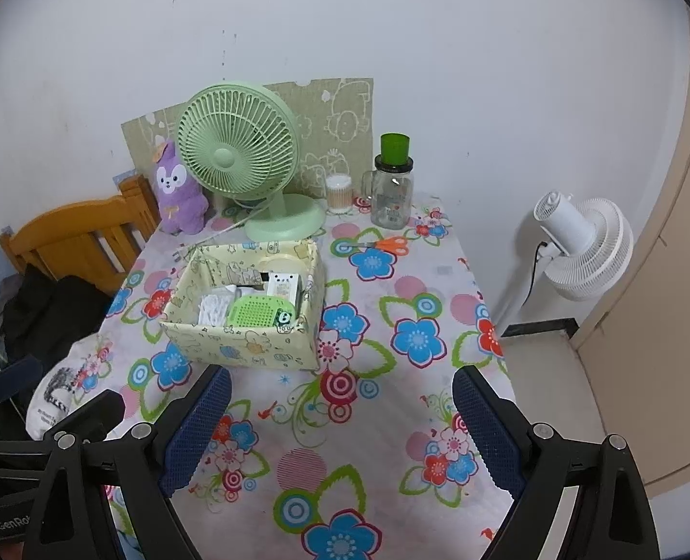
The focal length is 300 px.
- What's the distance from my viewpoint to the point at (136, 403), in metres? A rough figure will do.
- 0.34 metres
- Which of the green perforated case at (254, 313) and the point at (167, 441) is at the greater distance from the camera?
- the green perforated case at (254, 313)
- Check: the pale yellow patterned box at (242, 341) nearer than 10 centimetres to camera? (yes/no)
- no
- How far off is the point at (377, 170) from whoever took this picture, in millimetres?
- 527 millimetres
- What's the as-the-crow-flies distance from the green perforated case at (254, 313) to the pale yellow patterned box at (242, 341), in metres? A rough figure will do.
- 0.06 metres
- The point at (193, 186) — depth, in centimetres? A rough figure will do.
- 57 centimetres
